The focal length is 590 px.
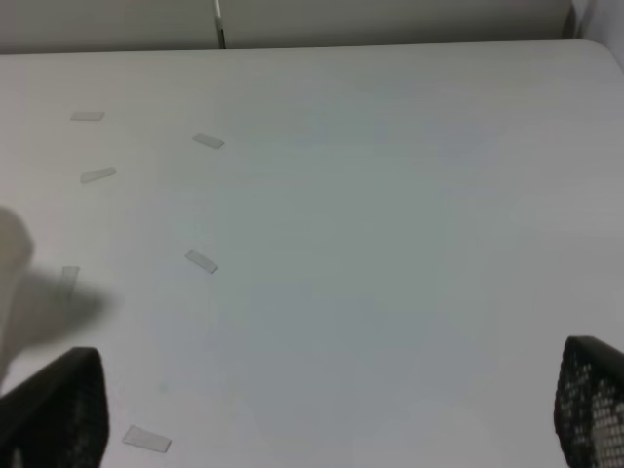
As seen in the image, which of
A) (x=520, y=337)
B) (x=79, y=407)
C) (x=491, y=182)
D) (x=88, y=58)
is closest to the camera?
(x=79, y=407)

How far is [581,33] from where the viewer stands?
0.76 m

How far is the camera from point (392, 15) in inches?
28.68

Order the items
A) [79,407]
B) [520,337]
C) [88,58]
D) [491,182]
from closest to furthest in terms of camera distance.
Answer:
[79,407]
[520,337]
[491,182]
[88,58]

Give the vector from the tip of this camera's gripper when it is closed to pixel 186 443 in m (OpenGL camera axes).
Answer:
(-0.083, -0.102, -0.258)

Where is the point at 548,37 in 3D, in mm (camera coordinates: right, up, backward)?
(299, 252, -767)

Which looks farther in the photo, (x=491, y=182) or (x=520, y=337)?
(x=491, y=182)

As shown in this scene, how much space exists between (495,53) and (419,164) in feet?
0.74

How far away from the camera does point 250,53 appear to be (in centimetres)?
69.6

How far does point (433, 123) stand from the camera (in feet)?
1.98

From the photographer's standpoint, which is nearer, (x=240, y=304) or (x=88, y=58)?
(x=240, y=304)

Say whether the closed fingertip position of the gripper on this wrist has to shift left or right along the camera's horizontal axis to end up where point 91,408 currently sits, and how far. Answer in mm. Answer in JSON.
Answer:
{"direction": "left", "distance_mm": 45}

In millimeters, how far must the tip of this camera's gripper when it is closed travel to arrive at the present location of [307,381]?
294

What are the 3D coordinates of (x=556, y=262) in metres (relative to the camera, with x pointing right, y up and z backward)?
(0.192, -0.022, -0.475)

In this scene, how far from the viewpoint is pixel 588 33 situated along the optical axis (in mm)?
753

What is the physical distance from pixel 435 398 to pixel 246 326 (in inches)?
5.61

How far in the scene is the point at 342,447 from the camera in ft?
1.23

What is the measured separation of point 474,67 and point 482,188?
20.3 centimetres

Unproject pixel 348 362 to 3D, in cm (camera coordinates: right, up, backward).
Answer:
(2.4, -8.9, -41.5)

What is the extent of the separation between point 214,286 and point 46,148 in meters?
0.24

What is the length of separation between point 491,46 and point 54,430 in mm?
702

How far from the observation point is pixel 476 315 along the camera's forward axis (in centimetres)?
44.1

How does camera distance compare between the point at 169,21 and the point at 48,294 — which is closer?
the point at 48,294

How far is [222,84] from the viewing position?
2.137ft

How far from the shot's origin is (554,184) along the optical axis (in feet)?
1.76

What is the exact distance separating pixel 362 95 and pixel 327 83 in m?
0.04

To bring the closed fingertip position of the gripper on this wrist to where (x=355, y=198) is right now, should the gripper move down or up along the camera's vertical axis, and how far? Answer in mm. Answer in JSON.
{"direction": "up", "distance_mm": 62}
